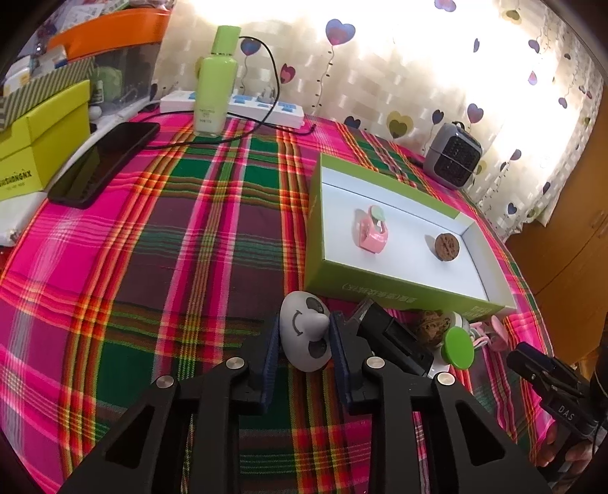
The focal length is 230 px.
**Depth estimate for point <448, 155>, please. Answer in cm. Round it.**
37 cm

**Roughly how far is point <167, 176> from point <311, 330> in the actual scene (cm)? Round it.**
20 cm

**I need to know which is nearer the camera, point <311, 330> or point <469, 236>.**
point <311, 330>

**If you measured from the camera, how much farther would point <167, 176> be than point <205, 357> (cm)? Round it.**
8 cm

